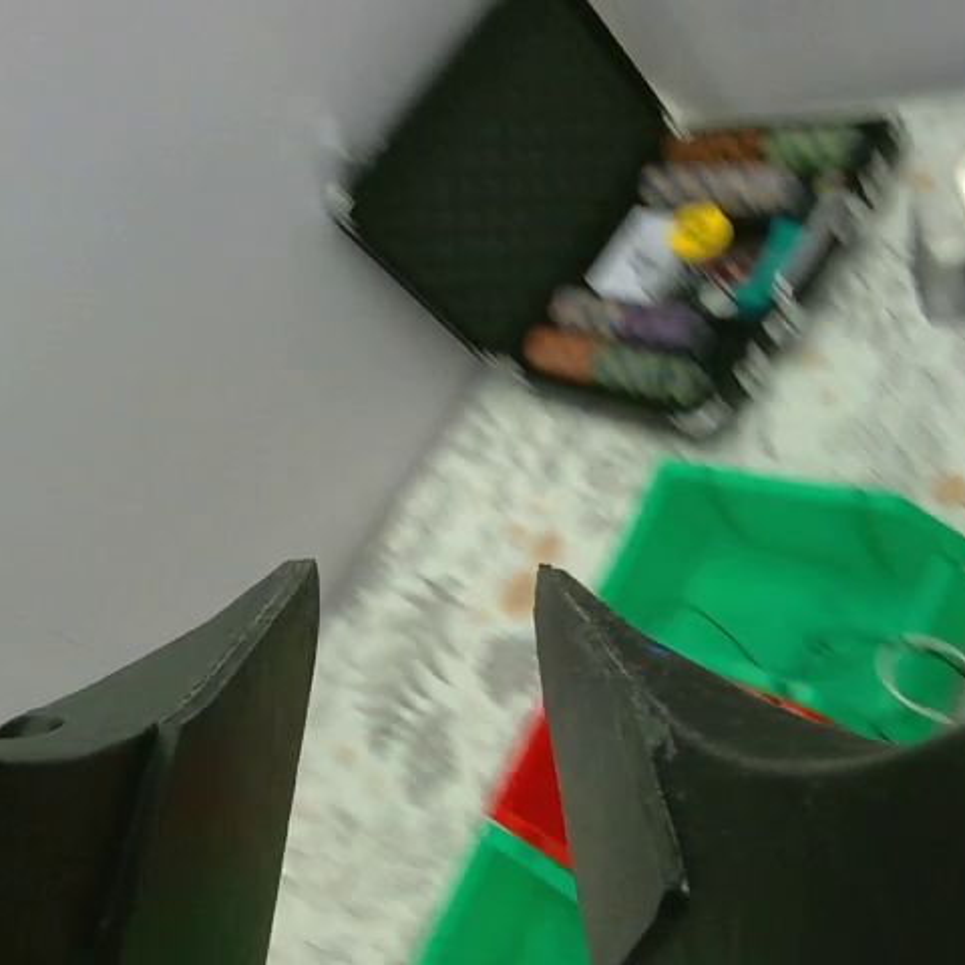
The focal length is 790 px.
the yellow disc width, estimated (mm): 50
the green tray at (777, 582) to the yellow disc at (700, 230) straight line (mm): 319
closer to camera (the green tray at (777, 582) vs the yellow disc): green tray
